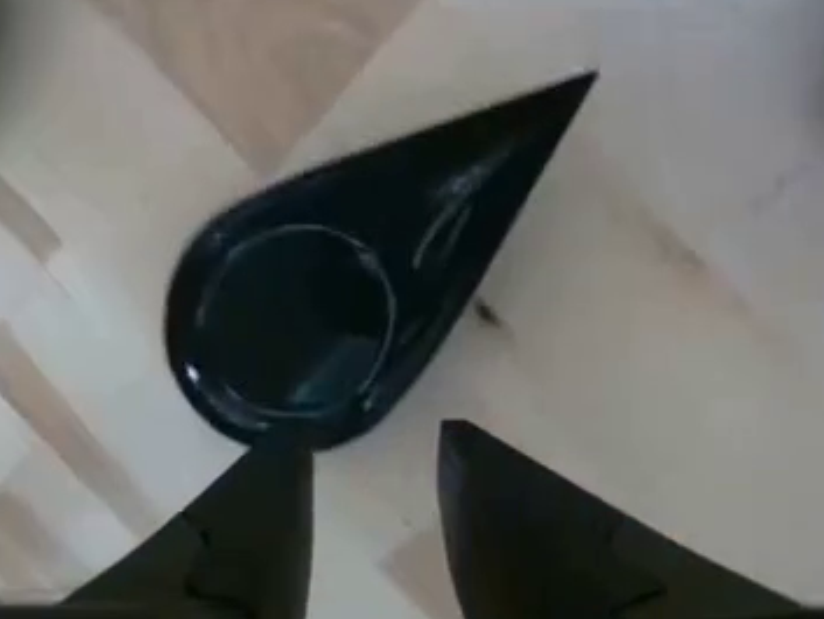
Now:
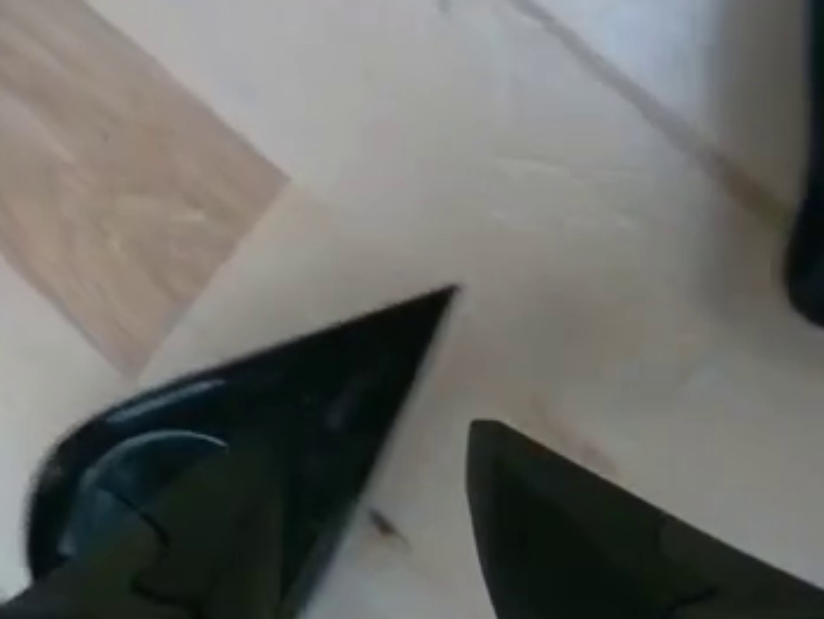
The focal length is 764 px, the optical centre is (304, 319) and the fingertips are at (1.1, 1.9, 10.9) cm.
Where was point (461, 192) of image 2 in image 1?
[593, 0]
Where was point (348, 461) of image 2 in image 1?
[464, 257]
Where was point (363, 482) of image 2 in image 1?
[478, 280]
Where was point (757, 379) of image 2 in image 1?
out of view
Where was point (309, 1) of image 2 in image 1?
out of view
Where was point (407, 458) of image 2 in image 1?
[517, 257]
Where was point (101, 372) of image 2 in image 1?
[236, 168]
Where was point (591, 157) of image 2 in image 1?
out of view
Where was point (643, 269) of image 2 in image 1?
[760, 75]
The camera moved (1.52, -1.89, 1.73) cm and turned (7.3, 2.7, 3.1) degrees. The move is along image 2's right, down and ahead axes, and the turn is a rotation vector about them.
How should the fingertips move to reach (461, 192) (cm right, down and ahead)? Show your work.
Same point in image 1: (593, 0)
Lens distortion: small
With the camera's turn undone = (593, 0) rotated by (-7.3, -2.7, -3.1) degrees = (527, 100)
Parallax in y = 100 - 192 = -92 px
Pixels from centre = 100 - 319 = -219 px
Depth = (focal length * move down - pixels from centre * move ahead) / parallax = (764 * (-1.89) - (-219) * 1.73) / (-92) = (-1443.96 - (-378.87)) / (-92) = -1065.09 / (-92) = 11.6 cm
Right of the camera = (x - centre x) * depth / focal length = (461 - 304) * 11.6 / 764 = 2.4 cm
Down from the camera = (y - centre y) * depth / focal length = (192 - 319) * 11.6 / 764 = -1.9 cm
From the fingertips = (right, down, depth) - fingertips = (2.4, -1.9, 11.6) - (1.1, 1.9, 10.9) = (1.3, -3.8, 0.7) cm
Would the fingertips close on that exact spot? no
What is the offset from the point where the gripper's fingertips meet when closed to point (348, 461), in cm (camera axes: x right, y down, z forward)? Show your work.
Same point in image 1: (464, 257)
Lens distortion: small
With the camera's turn undone = (464, 257) rotated by (-7.3, -2.7, -3.1) degrees = (425, 347)
Parallax in y = 347 - 461 = -114 px
Pixels from centre = 347 - 319 = 28 px
Depth = (focal length * move down - pixels from centre * move ahead) / parallax = (764 * (-1.89) - 28 * 1.73) / (-114) = (-1443.96 - 48.44) / (-114) = -1492.4 / (-114) = 13.1 cm
Right of the camera = (x - centre x) * depth / focal length = (348 - 304) * 13.1 / 764 = 0.8 cm
Down from the camera = (y - centre y) * depth / focal length = (461 - 319) * 13.1 / 764 = 2.4 cm
From the fingertips = (right, down, depth) - fingertips = (0.8, 2.4, 13.1) - (1.1, 1.9, 10.9) = (-0.3, 0.5, 2.2) cm
Would the fingertips close on that exact spot? no
